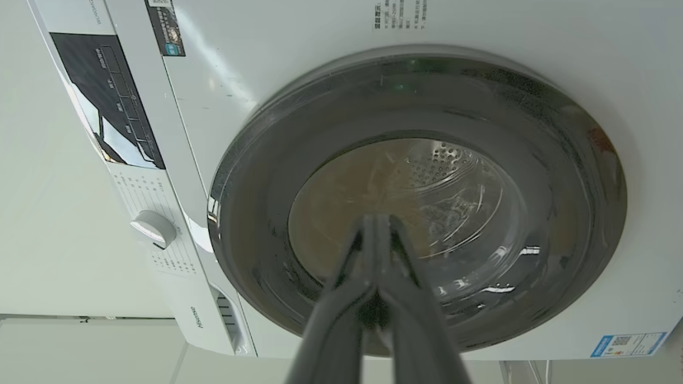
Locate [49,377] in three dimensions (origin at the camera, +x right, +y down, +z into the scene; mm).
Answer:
(-916, 582, 1301)

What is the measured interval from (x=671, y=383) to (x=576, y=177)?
1.790ft

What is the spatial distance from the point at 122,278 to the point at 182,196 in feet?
3.425

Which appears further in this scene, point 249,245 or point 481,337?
point 481,337

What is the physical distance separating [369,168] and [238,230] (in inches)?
6.92

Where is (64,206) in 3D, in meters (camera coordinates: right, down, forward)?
(-0.789, 0.040, 1.210)

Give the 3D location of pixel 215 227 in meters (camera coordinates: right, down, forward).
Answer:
(-0.147, 0.041, 0.486)

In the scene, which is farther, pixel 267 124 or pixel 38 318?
pixel 38 318

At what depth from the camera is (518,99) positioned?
1.205 ft

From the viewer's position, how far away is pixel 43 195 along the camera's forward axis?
1.192 metres

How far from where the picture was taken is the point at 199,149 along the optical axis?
473 mm

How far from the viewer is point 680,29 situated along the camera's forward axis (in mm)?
354

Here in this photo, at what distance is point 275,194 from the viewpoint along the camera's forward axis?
18.49 inches

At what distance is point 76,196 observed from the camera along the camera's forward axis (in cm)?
118.7

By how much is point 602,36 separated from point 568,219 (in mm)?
201

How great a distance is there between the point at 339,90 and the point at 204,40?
0.462 feet

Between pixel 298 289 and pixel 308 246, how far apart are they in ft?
0.219

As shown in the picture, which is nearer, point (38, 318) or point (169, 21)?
point (169, 21)

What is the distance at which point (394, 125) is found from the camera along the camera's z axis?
405 millimetres

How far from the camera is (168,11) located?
38.3cm

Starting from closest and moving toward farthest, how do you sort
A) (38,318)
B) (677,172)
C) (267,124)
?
1. (267,124)
2. (677,172)
3. (38,318)

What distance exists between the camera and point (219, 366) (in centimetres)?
132.0

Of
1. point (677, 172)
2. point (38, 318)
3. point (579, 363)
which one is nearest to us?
point (677, 172)
